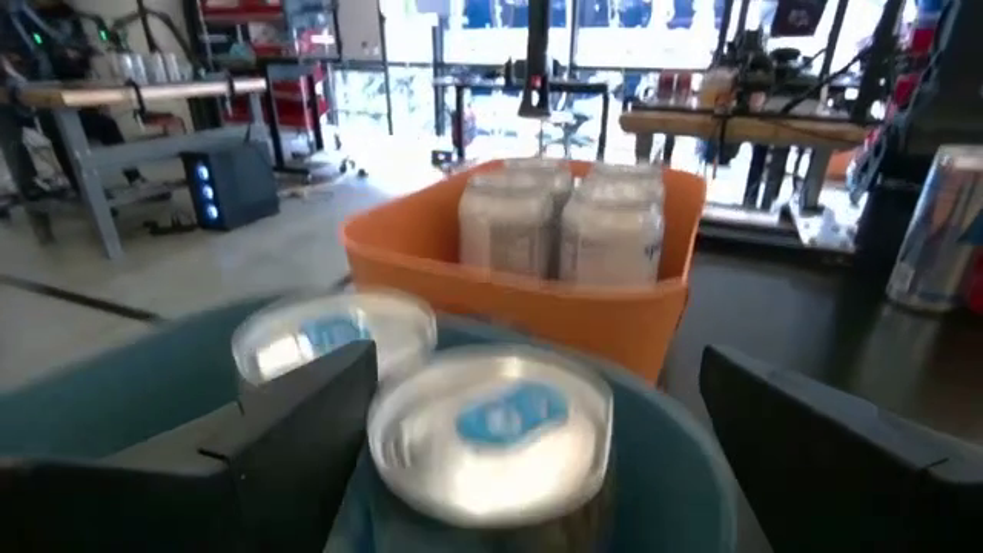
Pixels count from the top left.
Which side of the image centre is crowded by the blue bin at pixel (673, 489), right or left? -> right
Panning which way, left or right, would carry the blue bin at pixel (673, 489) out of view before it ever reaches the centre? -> left
